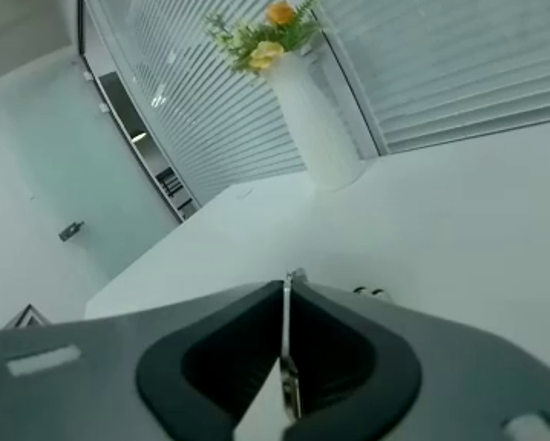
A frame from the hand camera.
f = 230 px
The point at <425, 267> or the point at <474, 92>: which one is nearer the camera?
=> The closer one is the point at <425, 267>.
Could you estimate how far the point at <175, 210> is from the camera? Give it in millimeters. Roughly is fine.
=> 2116 mm, roughly.
I'm wondering how far the point at <118, 49> is from the point at <135, 98>. Give it in millimeters. Roughly is fine.
=> About 282 mm, straight-line.
Distance from camera: which is greater, the point at <126, 72> or the point at <92, 112>?
=> Probably the point at <92, 112>.
